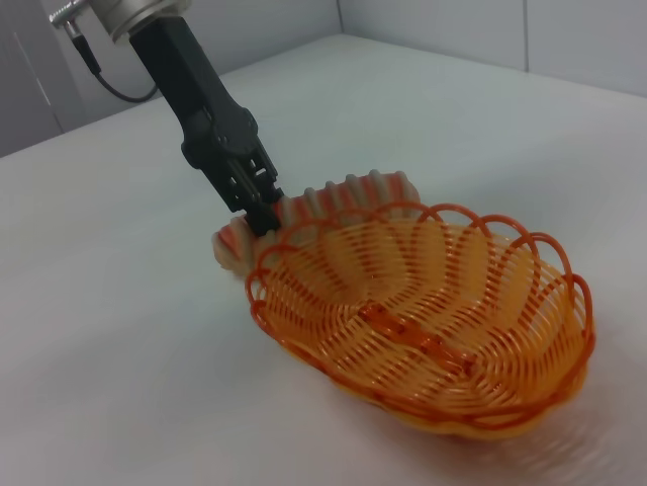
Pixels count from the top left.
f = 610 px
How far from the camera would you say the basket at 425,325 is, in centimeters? Close to 33.8cm.
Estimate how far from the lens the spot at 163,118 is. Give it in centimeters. Around 79.7cm.
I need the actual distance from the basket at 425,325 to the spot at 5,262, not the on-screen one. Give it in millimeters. Close to 391mm.
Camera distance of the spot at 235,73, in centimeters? Somewhere near 91.4cm.
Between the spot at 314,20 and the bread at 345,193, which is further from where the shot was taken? The more distant is the spot at 314,20.
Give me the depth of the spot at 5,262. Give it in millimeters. Depth: 538mm.
